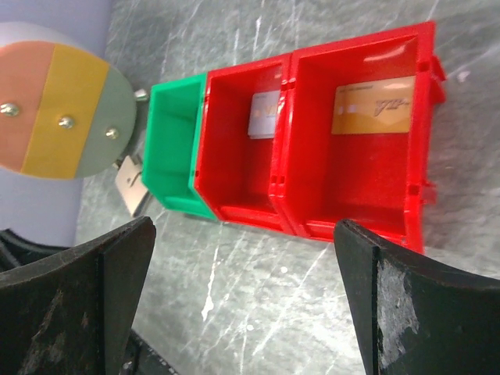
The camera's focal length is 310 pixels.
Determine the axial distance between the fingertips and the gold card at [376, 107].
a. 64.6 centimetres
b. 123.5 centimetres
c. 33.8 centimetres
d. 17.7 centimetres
d.

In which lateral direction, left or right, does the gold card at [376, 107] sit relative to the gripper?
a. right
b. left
a.

